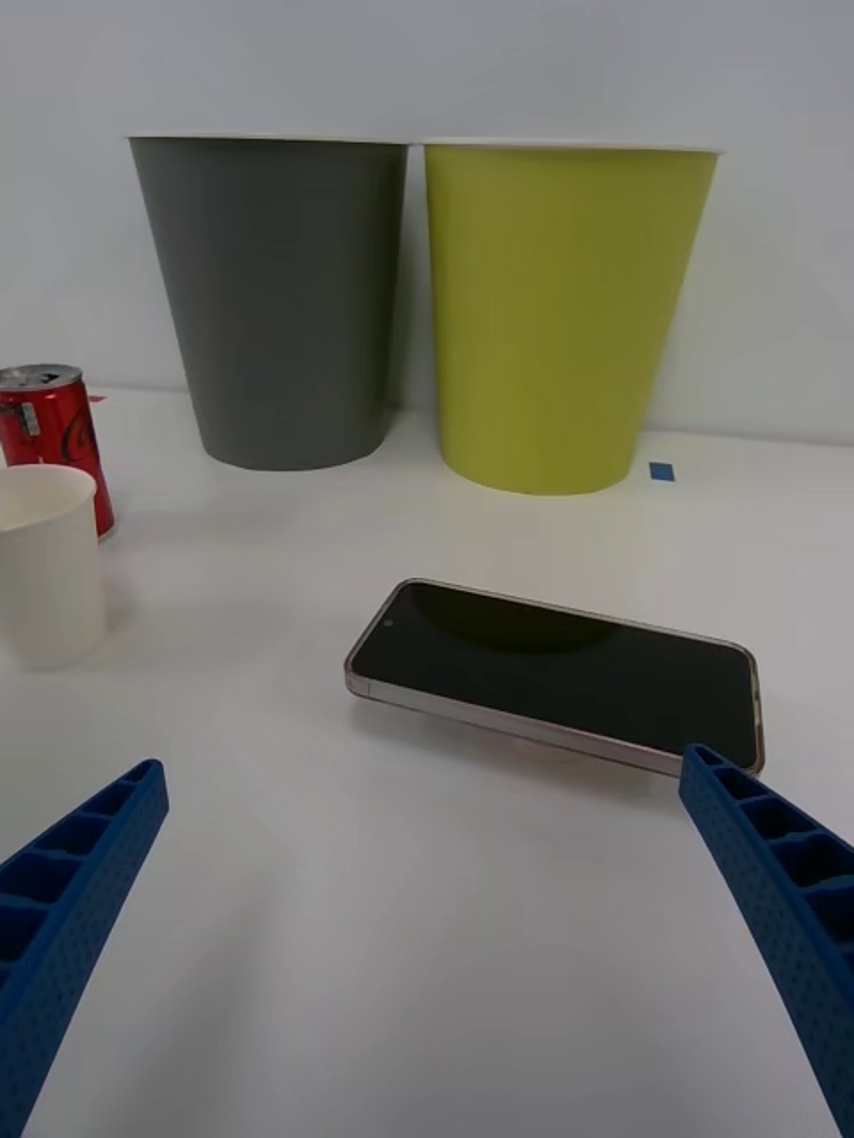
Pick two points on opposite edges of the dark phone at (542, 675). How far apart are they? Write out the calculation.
Real span ≈ 16.4 cm
Opposite edges: (360, 637), (762, 722)
Apparent span = √((762 - 360)² + (722 - 637)²) = 411 px
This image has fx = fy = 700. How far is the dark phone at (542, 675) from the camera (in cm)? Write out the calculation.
Distance from the camera = focal length × real span / apparent span = 700 × 16.4 / 411 = 27.9 cm
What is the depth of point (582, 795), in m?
0.279
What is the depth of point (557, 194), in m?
0.406
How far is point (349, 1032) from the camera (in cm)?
20.1
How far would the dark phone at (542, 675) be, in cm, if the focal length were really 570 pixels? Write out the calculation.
Distance from the camera = focal length × real span / apparent span = 570 × 16.4 / 411 = 22.7 cm
